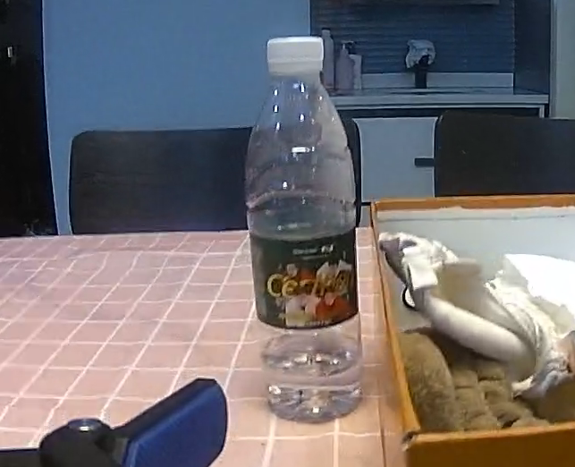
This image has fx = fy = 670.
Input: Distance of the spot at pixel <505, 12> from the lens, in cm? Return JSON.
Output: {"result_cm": 249.9}
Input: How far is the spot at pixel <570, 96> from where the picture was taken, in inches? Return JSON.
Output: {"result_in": 78.9}
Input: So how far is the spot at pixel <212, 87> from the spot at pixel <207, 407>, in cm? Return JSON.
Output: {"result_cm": 205.9}
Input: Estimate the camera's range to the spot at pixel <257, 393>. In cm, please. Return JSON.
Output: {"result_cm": 44.2}
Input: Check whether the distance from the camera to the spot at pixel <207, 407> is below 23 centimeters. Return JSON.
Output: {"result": true}
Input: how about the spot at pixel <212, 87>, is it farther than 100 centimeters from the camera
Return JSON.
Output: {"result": true}
